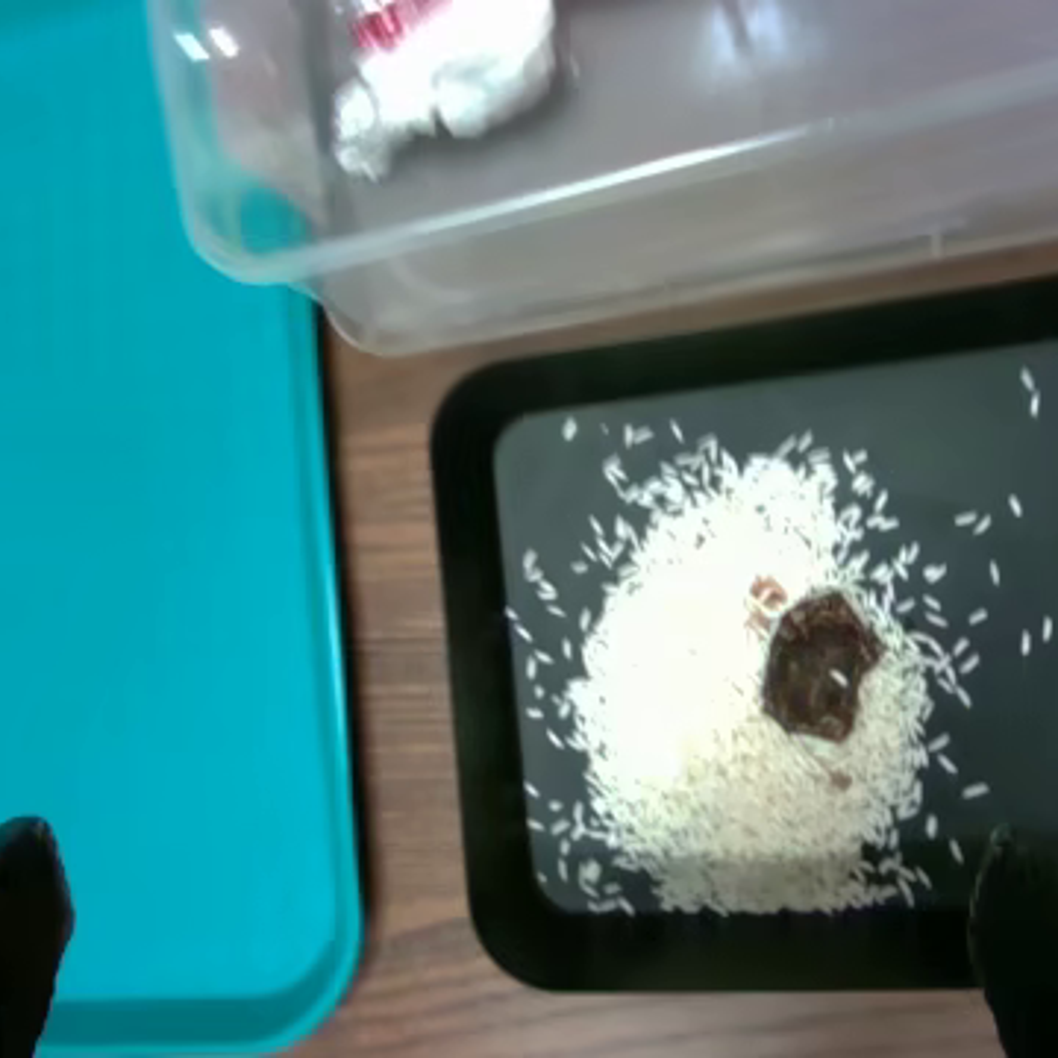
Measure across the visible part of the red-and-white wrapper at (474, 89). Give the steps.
Actual size ≈ 6.7 cm
Endpoints: (342, 89), (548, 89)
Apparent size = 548 - 342 = 206 px
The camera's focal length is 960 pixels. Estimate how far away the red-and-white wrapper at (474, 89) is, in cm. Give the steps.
Depth = focal length * actual size / apparent size = 960 * 6.7 / 206 = 31.2 cm
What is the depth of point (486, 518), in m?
0.323
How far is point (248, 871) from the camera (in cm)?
33.9
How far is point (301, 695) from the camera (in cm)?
33.9
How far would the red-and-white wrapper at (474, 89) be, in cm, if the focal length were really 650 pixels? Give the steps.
Depth = focal length * actual size / apparent size = 650 * 6.7 / 206 = 21.1 cm
